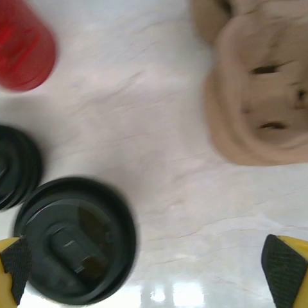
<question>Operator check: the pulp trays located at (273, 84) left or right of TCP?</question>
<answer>right</answer>
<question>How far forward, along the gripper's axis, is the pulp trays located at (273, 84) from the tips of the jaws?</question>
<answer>139 millimeters</answer>
